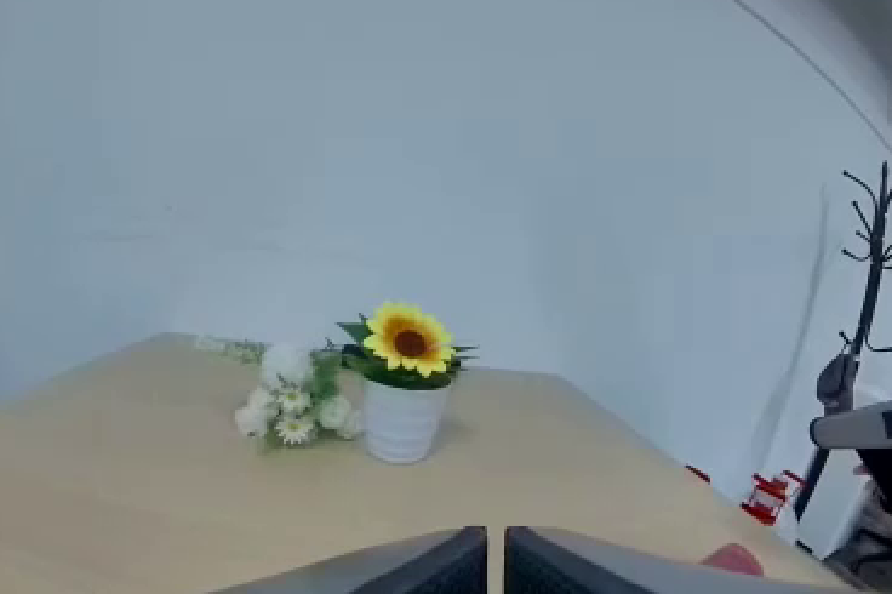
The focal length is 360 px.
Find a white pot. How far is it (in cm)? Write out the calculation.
Location: (401, 423)
Edge pixels: (364, 420), (437, 425)
Size in pixels = √((437 - 364)² + (425 - 420)²) = 73 px
Actual size ≈ 8.2 cm
Distance = focal length × actual size / size in pixels = 360 × 8.2 / 73 = 40.4 cm
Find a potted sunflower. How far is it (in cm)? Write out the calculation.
Location: (401, 350)
Edge pixels: (364, 436), (417, 309)
Size in pixels = √((417 - 364)² + (436 - 309)²) = 138 px
Actual size ≈ 15.9 cm
Distance = focal length × actual size / size in pixels = 360 × 15.9 / 138 = 41.5 cm
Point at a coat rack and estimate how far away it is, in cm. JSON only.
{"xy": [827, 391], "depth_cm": 105.6}
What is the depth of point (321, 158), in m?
0.721
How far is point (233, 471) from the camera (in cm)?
31.9
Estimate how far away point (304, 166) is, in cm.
71.6
